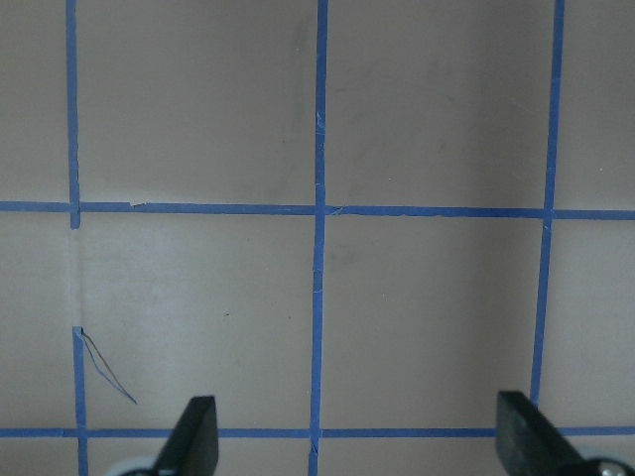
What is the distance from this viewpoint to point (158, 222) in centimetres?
46.7

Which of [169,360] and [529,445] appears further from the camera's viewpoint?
[169,360]

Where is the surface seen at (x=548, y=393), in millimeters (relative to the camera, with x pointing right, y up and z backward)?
(250, -170, -503)

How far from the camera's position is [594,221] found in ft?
1.590

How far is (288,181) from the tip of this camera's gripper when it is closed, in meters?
0.331

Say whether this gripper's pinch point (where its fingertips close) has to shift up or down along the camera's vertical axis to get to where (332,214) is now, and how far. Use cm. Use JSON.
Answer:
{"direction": "up", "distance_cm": 8.2}

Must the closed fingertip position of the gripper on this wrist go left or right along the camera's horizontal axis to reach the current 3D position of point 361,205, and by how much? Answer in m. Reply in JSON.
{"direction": "right", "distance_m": 0.031}

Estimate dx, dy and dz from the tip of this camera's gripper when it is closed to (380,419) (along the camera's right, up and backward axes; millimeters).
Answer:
(54, -139, -338)

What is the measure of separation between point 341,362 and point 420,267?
13.1 centimetres

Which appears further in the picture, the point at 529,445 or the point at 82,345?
the point at 82,345

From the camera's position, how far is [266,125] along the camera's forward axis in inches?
18.14

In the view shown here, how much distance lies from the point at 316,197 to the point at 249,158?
0.078 meters

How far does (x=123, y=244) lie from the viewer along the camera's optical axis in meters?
0.468

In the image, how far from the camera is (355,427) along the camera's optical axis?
0.498 meters

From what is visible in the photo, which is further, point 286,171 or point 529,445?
point 286,171

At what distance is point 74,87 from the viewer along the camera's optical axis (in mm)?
449

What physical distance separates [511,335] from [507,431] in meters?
0.391

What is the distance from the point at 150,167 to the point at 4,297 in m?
0.202

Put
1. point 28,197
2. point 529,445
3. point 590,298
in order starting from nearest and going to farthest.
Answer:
point 529,445 → point 28,197 → point 590,298

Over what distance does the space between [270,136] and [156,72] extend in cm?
12.6

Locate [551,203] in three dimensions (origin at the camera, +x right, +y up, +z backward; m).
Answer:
(0.241, 0.036, -0.481)

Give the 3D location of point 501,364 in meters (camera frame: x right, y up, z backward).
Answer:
(0.196, -0.136, -0.497)

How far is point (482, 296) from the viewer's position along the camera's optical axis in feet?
1.602

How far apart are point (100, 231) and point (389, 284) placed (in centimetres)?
29.9

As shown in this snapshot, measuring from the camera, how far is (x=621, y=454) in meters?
0.514

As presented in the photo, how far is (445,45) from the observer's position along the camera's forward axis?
1.507 ft

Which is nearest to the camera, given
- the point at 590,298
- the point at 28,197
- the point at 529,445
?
the point at 529,445
